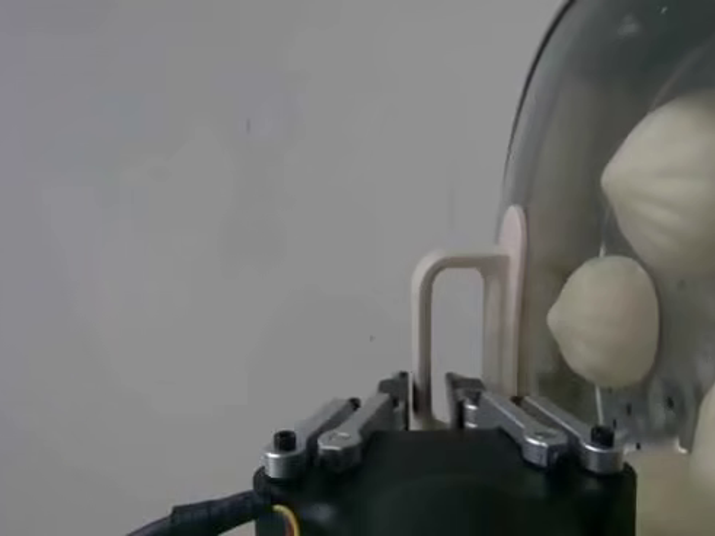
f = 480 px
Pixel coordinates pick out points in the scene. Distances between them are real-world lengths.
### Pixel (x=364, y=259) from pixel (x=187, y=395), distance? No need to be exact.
About 0.25 m.

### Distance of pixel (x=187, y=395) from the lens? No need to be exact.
About 0.55 m.

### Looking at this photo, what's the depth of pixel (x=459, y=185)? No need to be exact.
About 0.50 m.

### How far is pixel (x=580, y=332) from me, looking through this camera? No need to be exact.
About 0.25 m.

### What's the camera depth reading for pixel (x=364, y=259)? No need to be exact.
About 0.51 m.

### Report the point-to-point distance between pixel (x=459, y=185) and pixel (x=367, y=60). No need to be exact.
About 0.16 m.

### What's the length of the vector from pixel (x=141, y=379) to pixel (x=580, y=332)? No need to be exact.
About 0.47 m.

